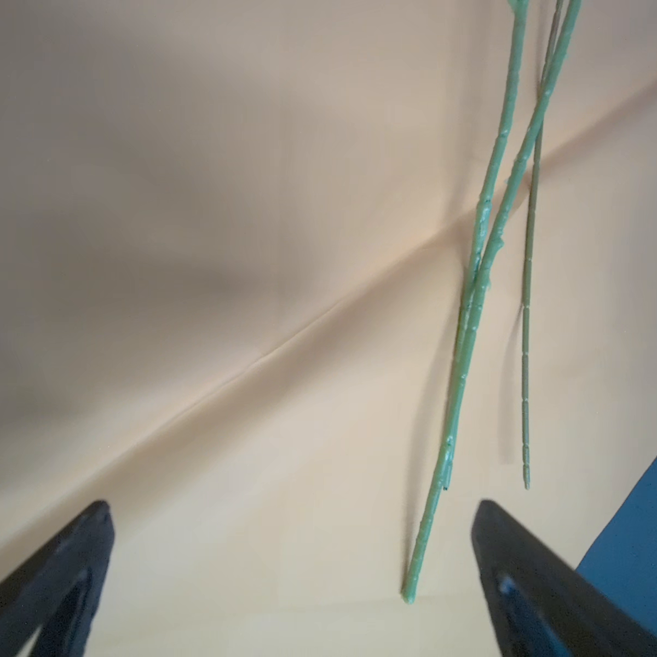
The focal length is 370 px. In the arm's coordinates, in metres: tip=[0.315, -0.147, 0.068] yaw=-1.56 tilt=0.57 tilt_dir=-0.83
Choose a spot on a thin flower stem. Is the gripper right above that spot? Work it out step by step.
Thin flower stem: at (554, 67)
Where the gripper would land: (225, 440)
Offset right in the image ≈ 0.185 m
Offset up in the image ≈ 0.167 m
Image right, in the arm's axes = (cos(yaw), sin(yaw)) = (cos(-1.56), sin(-1.56)) = (0.011, -1.000)
Image up, in the arm's axes = (-sin(yaw), cos(yaw)) = (1.000, 0.011)
Move = offset right × image right + offset up × image up = 0.185 × (0.011, -1.000) + 0.167 × (1.000, 0.011) = (0.169, -0.183) m
New position = tip + move = (0.315, -0.147) + (0.169, -0.183) = (0.484, -0.330) m
Length of the move = √(0.169² + (-0.183)²) = 0.249 m
Lined up (within 0.02 m)? 0.249 ≥ 0.02, so no
